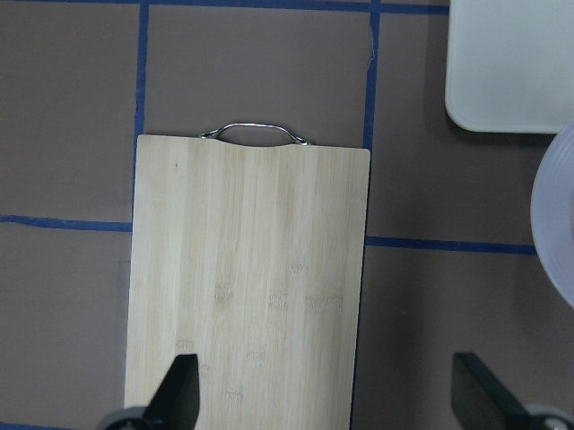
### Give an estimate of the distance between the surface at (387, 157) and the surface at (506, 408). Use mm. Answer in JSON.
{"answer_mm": 345}

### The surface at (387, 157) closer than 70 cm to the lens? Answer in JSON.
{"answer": true}

